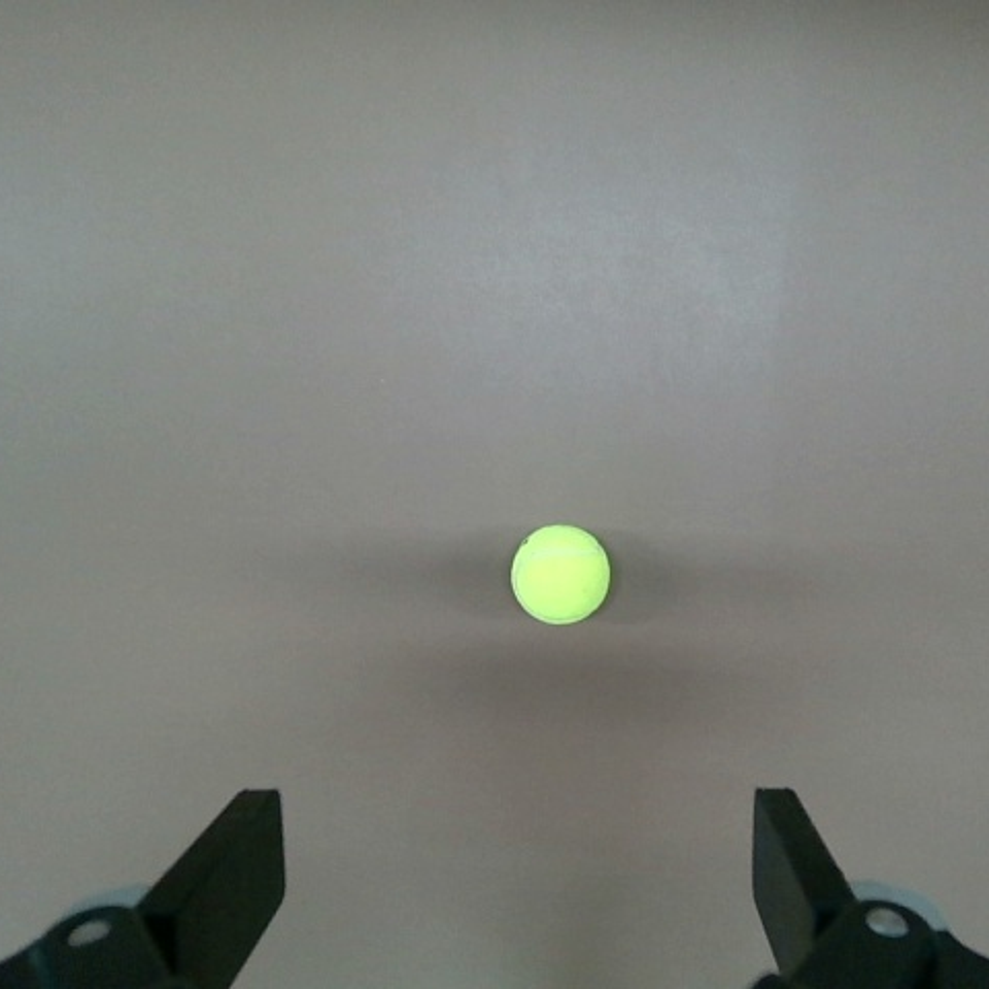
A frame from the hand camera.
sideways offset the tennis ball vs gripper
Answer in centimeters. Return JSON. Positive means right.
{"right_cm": 0.4}

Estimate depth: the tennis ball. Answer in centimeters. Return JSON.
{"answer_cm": 45.4}

